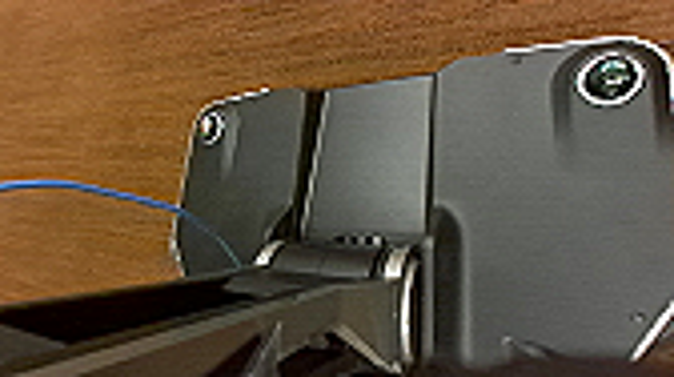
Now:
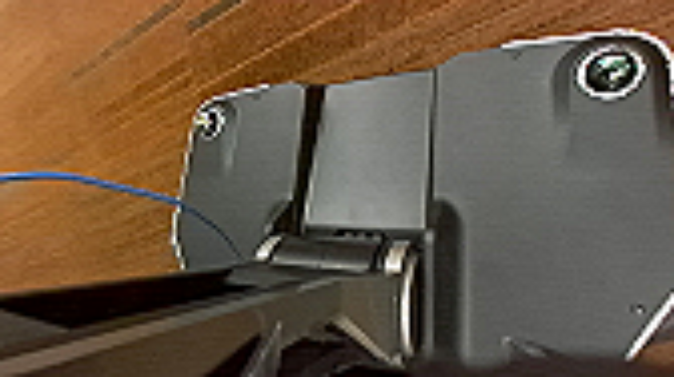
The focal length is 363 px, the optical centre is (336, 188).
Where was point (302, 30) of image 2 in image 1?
out of view
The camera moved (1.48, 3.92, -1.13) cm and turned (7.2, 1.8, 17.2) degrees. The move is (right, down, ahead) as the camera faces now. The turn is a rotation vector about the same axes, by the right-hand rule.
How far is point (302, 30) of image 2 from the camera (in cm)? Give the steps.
In image 1: out of view, so can't triangulate
Estimated depth ≈ 84.6 cm
